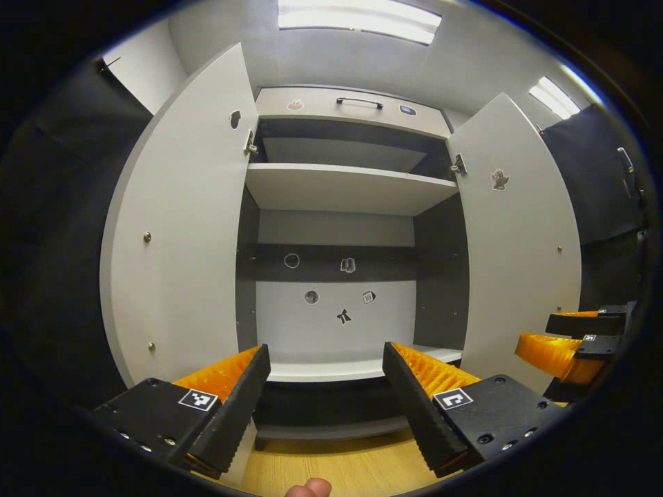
[request] Less than 10 centimetres between the lens and the spot at [223, 163]? Return a boolean.
[reply] false
[request] Less than 30 centimetres between the lens and the spot at [313, 288]? Return a boolean.
[reply] false
[request] Less than 100 centimetres between the lens and the spot at [312, 157]? Return a boolean.
[reply] true
[request] Less than 100 centimetres between the lens and the spot at [440, 286]? Return a boolean.
[reply] true
[request] Less than 40 centimetres between the lens and the spot at [215, 166]? Return a boolean.
[reply] true
